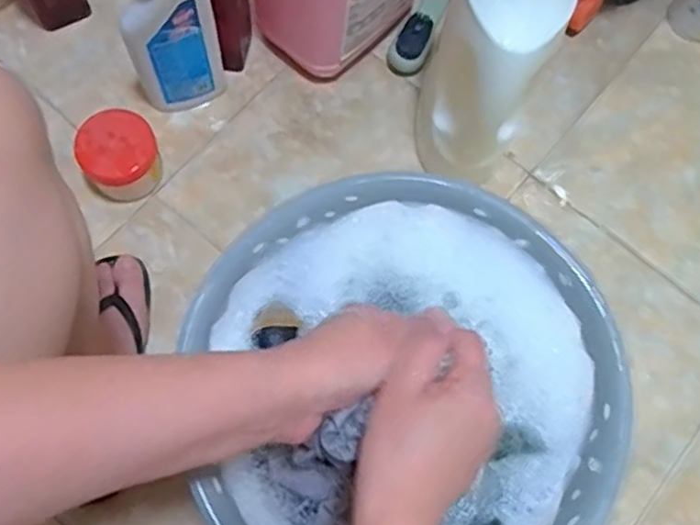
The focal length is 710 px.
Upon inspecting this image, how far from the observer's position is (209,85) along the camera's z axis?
2.264 feet

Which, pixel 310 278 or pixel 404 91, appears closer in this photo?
pixel 310 278

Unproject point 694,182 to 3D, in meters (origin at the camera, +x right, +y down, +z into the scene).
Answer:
(0.346, -0.081, 0.719)

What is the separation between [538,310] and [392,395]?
0.536 feet

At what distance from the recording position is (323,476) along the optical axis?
0.46m

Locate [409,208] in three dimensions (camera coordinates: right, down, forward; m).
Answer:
(0.042, -0.038, 0.504)

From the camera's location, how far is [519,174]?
72.9cm

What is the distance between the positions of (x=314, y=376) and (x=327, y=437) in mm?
48

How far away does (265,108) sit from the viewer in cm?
71.7

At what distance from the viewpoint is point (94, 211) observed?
671 mm

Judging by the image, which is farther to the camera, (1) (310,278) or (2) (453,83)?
(2) (453,83)

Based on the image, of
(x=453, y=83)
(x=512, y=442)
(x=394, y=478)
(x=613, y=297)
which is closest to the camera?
(x=394, y=478)

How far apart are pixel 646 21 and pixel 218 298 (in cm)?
57.7

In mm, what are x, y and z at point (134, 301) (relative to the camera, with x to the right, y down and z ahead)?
(-199, 36, 648)

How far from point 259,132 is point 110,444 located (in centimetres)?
45.8

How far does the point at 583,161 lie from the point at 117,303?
48.1 centimetres

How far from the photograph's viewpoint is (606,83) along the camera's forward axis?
75.5cm

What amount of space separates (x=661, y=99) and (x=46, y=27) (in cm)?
62.9

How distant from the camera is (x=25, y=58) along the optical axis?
2.243 ft

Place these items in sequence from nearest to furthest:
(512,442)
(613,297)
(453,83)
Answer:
(512,442)
(453,83)
(613,297)

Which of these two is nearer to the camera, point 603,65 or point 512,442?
point 512,442

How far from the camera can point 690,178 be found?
28.31 inches

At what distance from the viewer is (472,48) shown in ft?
1.85
